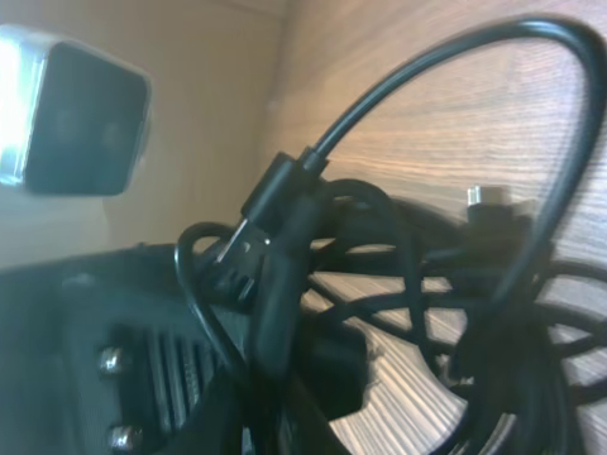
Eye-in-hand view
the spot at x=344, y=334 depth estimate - 0.105 metres
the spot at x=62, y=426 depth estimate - 0.093 metres
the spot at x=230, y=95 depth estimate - 0.779 metres
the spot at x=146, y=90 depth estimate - 0.131 metres
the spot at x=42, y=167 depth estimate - 0.107 metres
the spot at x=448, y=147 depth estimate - 0.286 metres
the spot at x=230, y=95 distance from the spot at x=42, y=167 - 0.716 metres
